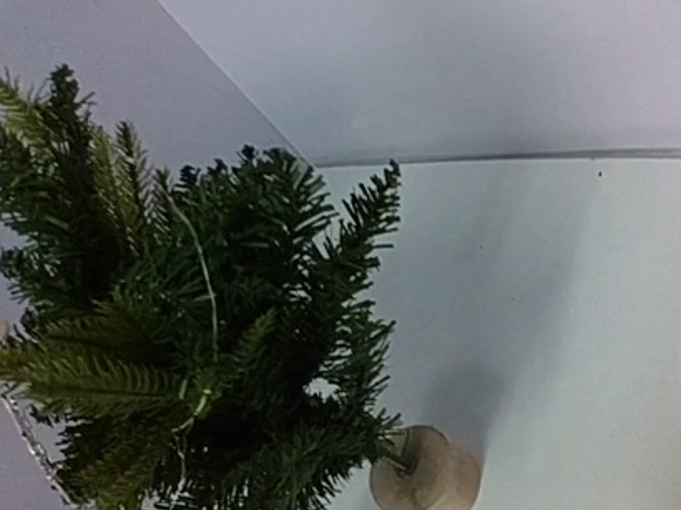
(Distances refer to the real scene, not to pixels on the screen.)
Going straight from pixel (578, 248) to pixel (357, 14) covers thirteen inches.
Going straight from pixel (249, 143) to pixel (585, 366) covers twenty-three inches.
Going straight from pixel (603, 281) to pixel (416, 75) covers twelve inches.
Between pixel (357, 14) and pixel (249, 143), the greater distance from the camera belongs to pixel (249, 143).
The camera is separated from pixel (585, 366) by sixteen inches.
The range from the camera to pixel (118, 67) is twenty-seven inches.
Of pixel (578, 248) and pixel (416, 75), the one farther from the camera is pixel (416, 75).
